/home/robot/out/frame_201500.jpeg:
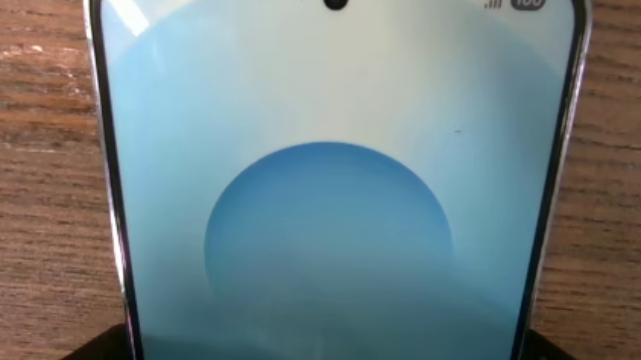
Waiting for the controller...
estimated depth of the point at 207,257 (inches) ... 3.2
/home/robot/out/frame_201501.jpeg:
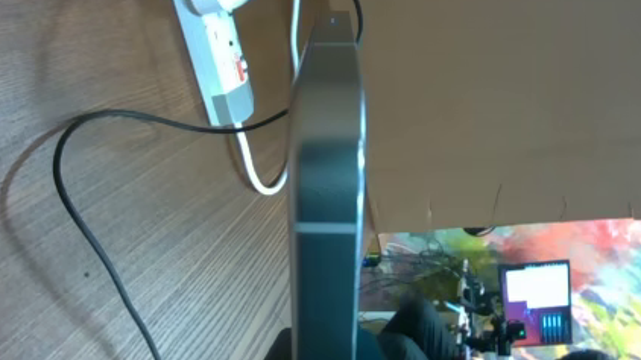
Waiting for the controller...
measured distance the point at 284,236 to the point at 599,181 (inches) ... 21.1
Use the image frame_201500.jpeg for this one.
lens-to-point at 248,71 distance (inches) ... 2.8
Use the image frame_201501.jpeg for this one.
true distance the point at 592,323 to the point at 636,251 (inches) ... 16.6
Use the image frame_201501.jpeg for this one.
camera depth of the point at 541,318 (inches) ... 88.7
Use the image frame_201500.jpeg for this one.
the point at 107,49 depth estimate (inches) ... 2.7
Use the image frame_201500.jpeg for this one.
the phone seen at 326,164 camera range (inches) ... 3.0
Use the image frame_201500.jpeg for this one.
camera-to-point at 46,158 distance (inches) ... 3.4
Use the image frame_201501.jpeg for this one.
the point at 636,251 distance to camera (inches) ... 88.3
